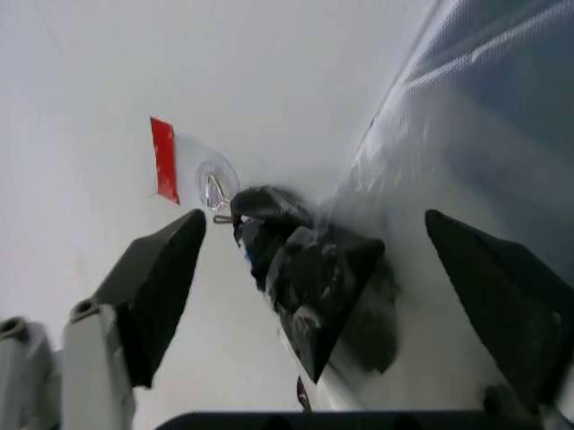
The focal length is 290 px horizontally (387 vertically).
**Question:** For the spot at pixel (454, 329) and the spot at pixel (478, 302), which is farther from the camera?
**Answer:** the spot at pixel (454, 329)

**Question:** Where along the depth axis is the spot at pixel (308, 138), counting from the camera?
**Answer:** about 16.1 cm

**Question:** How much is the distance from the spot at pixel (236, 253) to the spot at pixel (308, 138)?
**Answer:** about 9.6 cm

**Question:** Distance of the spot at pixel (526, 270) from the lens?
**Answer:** about 8.1 cm

